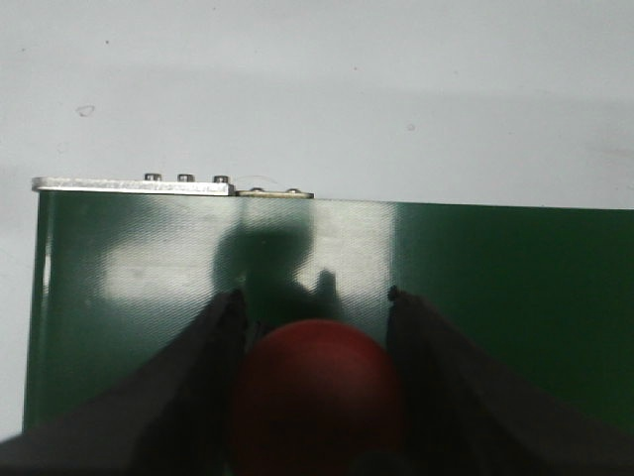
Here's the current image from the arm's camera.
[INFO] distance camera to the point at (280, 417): 10.1 centimetres.
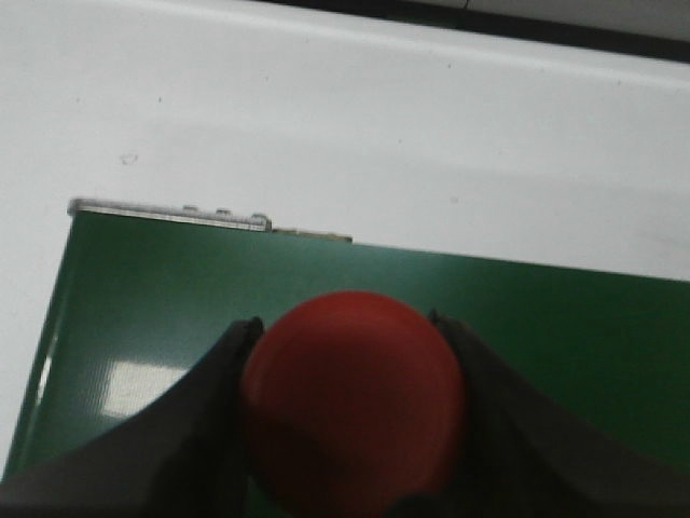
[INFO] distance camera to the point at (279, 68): 31.4 centimetres.
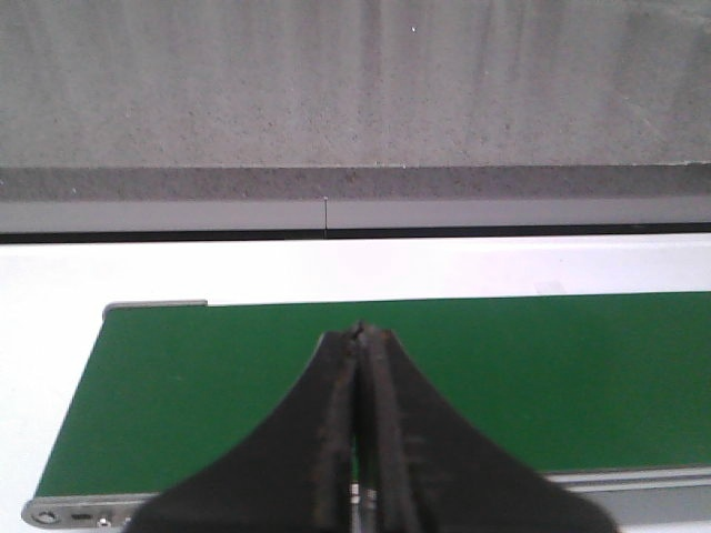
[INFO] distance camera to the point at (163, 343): 39.7 centimetres.
